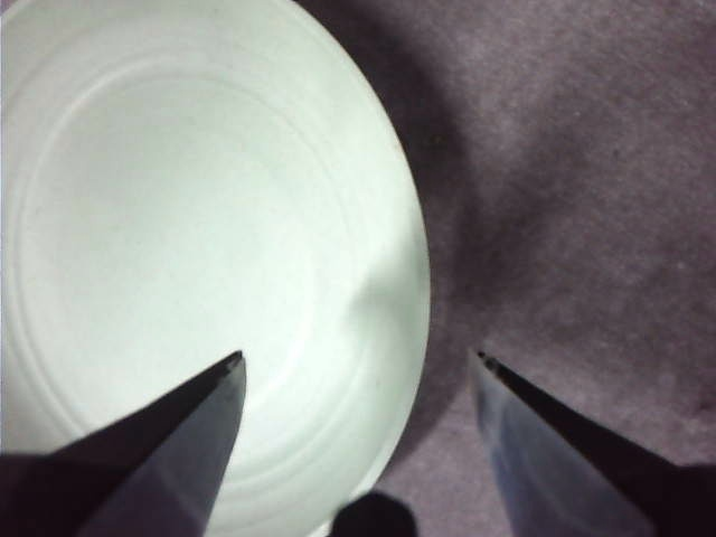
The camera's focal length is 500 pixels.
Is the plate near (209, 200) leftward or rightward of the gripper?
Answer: left
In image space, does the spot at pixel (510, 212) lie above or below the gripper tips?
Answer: above
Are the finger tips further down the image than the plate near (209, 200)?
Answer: yes
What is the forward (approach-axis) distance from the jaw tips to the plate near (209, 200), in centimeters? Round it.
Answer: 5 centimeters
